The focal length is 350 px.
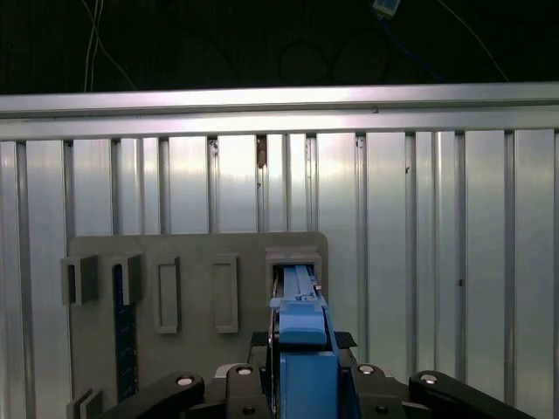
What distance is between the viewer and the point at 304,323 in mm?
130

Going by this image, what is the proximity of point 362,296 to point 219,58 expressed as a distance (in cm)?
103.5

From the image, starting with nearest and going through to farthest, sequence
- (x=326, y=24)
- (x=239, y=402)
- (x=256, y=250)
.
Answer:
(x=239, y=402), (x=256, y=250), (x=326, y=24)

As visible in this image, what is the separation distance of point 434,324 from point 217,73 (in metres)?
1.042

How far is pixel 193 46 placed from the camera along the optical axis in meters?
1.111

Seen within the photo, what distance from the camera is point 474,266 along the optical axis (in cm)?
28.0

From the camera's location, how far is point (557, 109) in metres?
0.274

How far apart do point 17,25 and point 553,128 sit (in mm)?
1476

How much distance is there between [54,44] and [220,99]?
46.62 inches

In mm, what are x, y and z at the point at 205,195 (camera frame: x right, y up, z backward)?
(-58, 15, -283)

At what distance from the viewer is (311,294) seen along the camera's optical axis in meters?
0.170

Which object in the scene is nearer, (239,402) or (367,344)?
(239,402)

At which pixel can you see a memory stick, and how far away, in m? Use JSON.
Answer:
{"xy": [125, 332], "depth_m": 0.262}

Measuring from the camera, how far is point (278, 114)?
0.281 m

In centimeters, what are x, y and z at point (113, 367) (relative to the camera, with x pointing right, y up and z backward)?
(-12.0, -11.3, -25.2)

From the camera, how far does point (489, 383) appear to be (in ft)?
0.923

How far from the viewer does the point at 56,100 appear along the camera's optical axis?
0.281 m

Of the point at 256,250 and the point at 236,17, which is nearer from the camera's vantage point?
the point at 256,250
